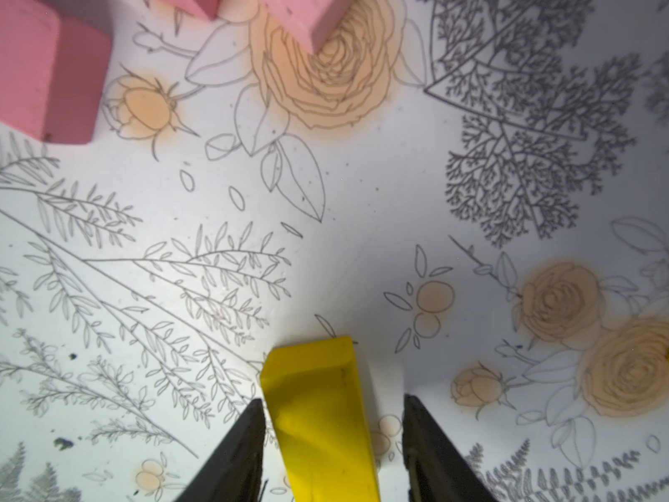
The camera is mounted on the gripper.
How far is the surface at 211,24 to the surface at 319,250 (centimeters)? 6.7
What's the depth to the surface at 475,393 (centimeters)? 10.8
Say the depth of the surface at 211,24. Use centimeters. 7.8
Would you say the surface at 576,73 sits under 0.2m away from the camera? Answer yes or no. Yes.
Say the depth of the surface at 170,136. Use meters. 0.085
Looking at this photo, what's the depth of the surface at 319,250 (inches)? 3.7
